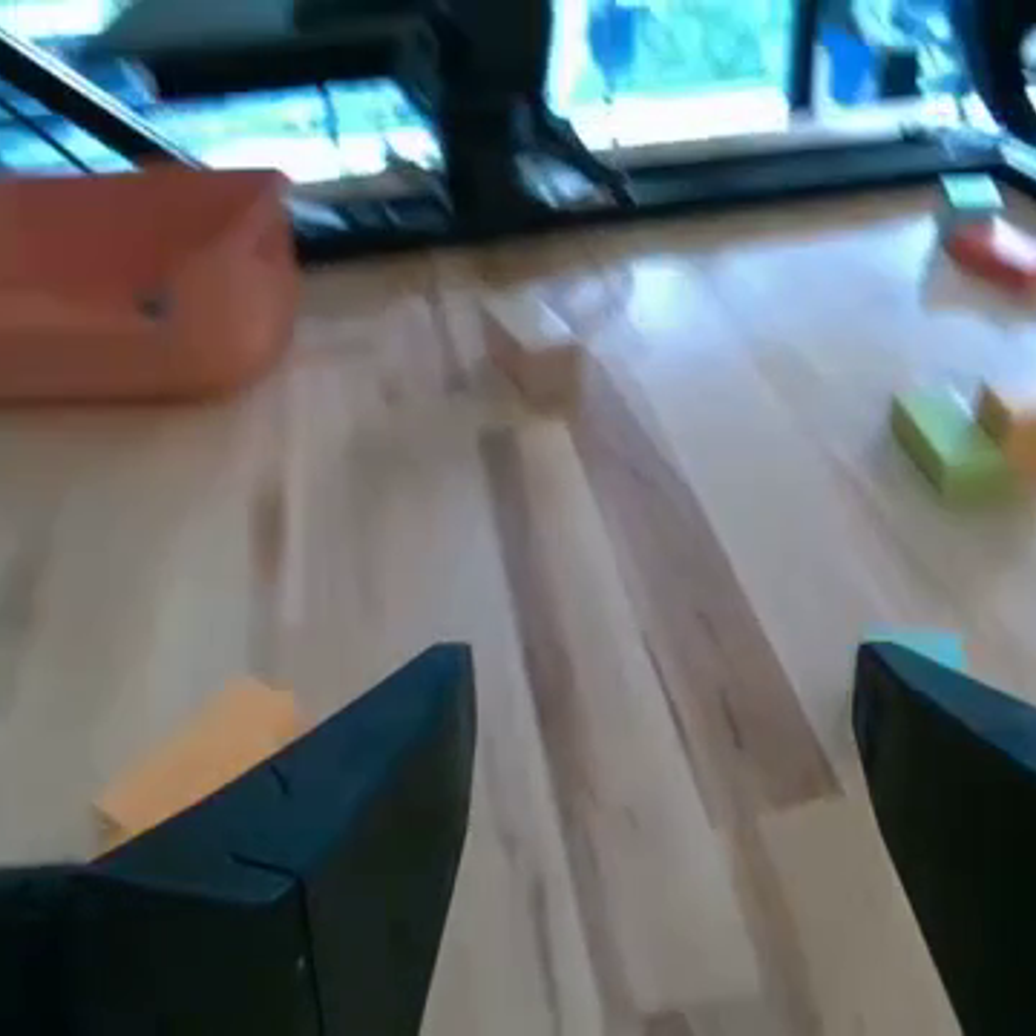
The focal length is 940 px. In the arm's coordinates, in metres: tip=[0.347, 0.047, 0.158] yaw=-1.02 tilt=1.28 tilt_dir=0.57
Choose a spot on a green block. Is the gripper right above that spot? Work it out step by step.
Green block: at (945, 441)
Going straight down, the gripper lands: below the image
Error right in the image ≈ 0.135 m
Error up in the image ≈ 0.263 m
Image right, in the arm's axes = (cos(yaw), sin(yaw)) = (cos(-1.02), sin(-1.02)) = (0.523, -0.852)
Image up, in the arm's axes = (-sin(yaw), cos(yaw)) = (0.852, 0.523)
Move = error right · image right + error up · image up = 0.135 · (0.523, -0.852) + 0.263 · (0.852, 0.523) = (0.295, 0.023) m
Goal = tip + move = (0.347, 0.047) + (0.295, 0.023) = (0.642, 0.070) m
Length of the move = √(0.295² + 0.023²) = 0.296 m
Lined up (within 0.02 m)? 0.296 ≥ 0.02, so no
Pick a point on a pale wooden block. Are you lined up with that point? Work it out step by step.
Pale wooden block: at (246, 720)
Going straight down, the gripper lands: below the image
Error right in the image ≈ -0.127 m
Error up in the image ≈ 0.122 m
Image right, in the arm's axes = (cos(yaw), sin(yaw)) = (cos(-1.02), sin(-1.02)) = (0.523, -0.852)
Image up, in the arm's axes = (-sin(yaw), cos(yaw)) = (0.852, 0.523)
Move = error right · image right + error up · image up = -0.127 · (0.523, -0.852) + 0.122 · (0.852, 0.523) = (0.038, 0.172) m
Goal = tip + move = (0.347, 0.047) + (0.038, 0.172) = (0.385, 0.219) m
Length of the move = √(0.038² + 0.172²) = 0.176 m
Lined up (within 0.02 m)? 0.176 ≥ 0.02, so no
